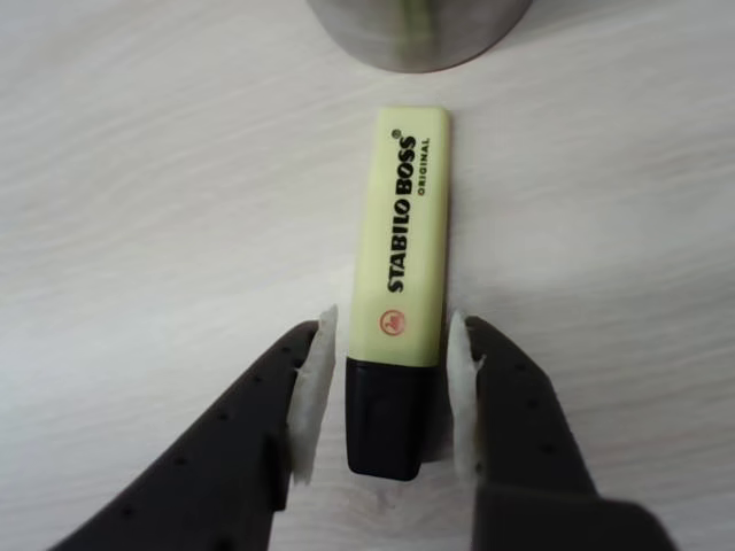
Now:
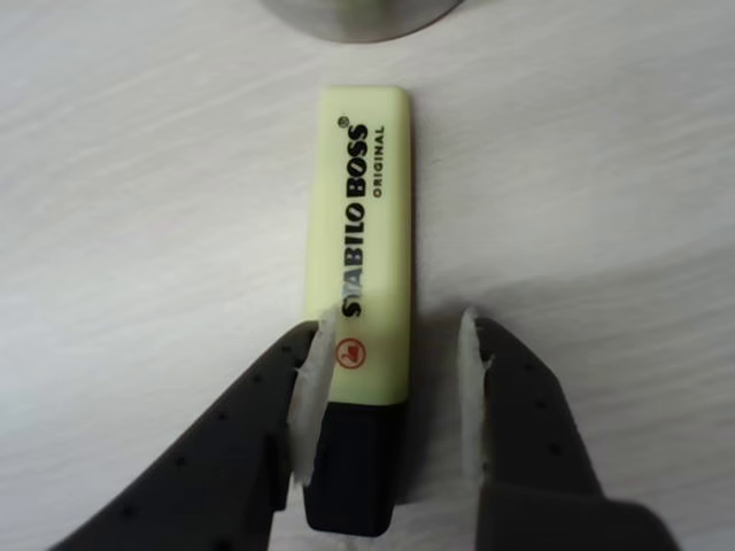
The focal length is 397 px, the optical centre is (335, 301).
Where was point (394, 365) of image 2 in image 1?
moved
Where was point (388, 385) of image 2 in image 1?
moved
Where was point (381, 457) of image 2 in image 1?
moved
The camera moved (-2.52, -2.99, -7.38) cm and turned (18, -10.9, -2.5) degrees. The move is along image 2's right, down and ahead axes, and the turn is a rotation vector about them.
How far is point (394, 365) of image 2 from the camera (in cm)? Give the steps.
In image 1: it moved, so can't triangulate
Depth ≈ 12.9 cm
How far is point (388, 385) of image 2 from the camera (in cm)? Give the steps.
In image 1: it moved, so can't triangulate
Depth ≈ 12.9 cm
